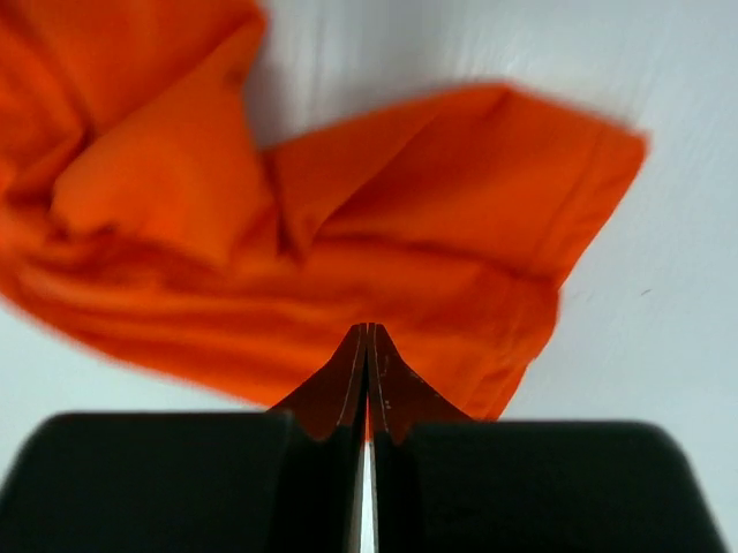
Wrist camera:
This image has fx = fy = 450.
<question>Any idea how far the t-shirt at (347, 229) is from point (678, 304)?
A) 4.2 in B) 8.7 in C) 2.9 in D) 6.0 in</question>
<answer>D)</answer>
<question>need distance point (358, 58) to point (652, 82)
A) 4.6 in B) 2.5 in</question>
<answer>A)</answer>
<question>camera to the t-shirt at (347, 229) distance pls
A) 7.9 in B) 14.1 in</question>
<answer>A)</answer>
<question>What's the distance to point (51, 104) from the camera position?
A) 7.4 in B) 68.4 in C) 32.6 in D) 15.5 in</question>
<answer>A)</answer>
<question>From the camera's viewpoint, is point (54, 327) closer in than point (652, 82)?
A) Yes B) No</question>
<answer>B)</answer>
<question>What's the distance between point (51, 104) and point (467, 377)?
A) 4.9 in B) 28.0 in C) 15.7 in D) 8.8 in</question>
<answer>D)</answer>
